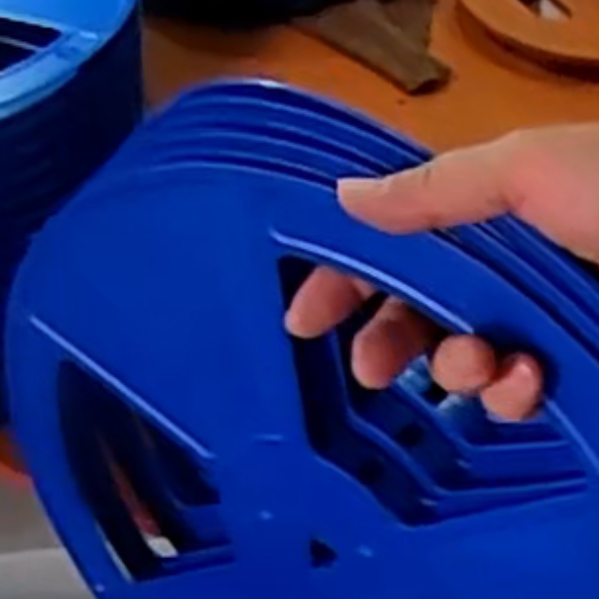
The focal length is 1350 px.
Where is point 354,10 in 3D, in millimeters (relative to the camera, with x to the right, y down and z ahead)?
(57, -297, 1388)

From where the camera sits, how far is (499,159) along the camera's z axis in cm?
38.9

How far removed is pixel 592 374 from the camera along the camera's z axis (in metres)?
0.406

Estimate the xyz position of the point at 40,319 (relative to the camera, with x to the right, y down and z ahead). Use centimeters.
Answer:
(-10.5, 0.8, 54.4)

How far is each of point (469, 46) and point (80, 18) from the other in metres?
0.595

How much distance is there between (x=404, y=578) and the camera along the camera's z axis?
1.624 ft

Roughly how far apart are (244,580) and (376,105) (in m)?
0.801

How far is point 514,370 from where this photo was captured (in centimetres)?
40.2

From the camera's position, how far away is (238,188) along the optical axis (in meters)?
0.443

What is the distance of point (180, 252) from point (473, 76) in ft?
2.949

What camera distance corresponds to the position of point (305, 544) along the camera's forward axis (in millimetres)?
520

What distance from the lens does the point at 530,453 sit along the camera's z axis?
0.470m

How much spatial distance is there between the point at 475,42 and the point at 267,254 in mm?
944

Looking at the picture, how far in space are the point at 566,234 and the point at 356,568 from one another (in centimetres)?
17.6

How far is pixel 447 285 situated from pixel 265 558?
17.6cm

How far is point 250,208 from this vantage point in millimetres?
445

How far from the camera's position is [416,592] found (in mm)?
495

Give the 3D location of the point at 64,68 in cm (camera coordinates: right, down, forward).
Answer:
(-14.1, -13.8, 80.0)
